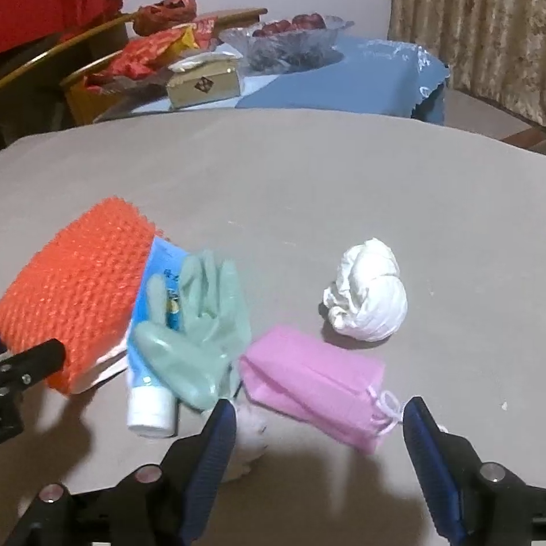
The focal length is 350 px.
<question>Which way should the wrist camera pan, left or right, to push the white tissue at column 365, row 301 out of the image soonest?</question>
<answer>left</answer>
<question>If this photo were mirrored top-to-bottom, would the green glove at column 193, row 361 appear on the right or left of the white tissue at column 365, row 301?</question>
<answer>left</answer>
